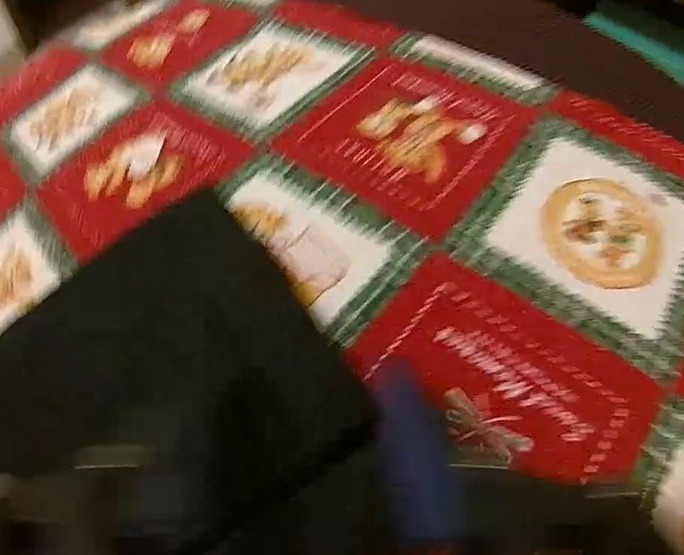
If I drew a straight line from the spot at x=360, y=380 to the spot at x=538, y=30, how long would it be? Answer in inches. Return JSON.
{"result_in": 9.5}

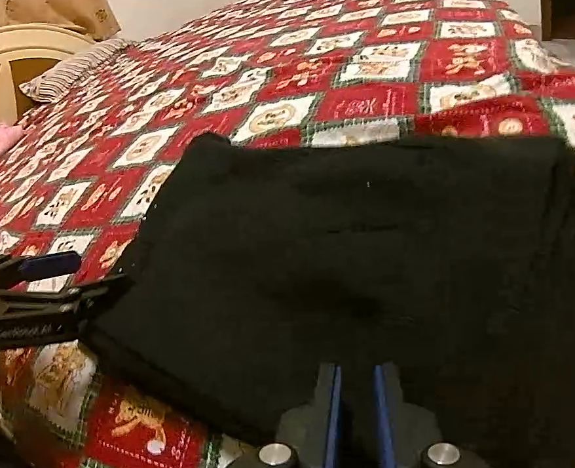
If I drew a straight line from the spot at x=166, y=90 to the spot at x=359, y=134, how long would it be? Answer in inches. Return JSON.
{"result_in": 18.9}

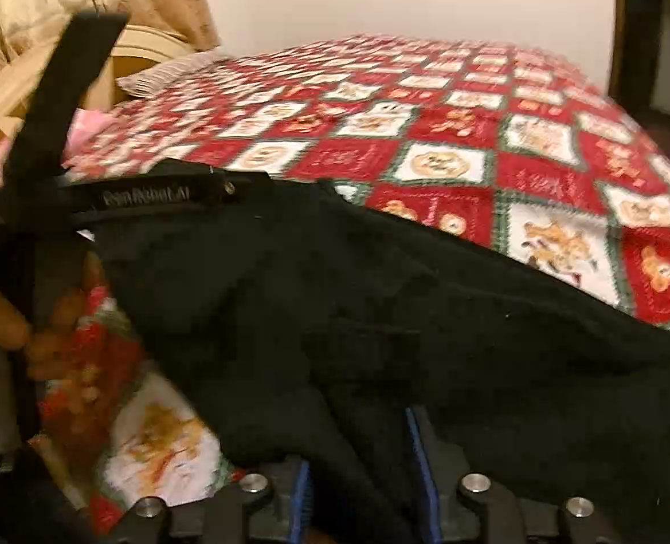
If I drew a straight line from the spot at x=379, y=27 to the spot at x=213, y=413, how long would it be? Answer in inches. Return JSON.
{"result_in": 89.1}

